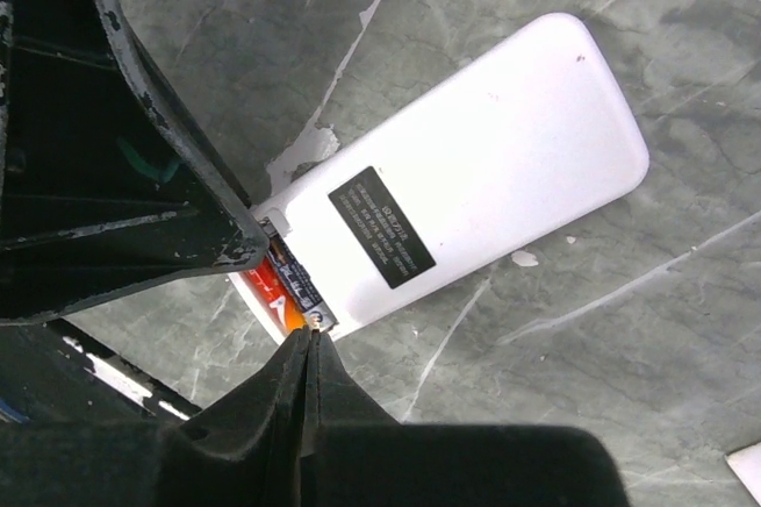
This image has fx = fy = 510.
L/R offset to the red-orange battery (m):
0.018 to the left
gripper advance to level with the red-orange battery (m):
0.033
